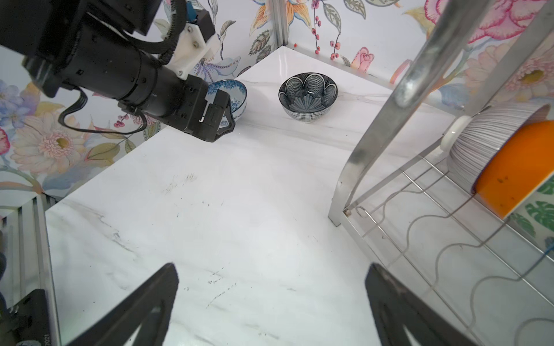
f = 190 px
Operator: If the dish rack seen at (474, 267) slid sideways at a constant speed, which way, left or right, would get it out of the photo later?
a: right
b: left
Robot: b
Operator: Which side of the image, right or left, is nearer to the dish rack seen at (474, 267)?
a: left
b: right
Robot: b
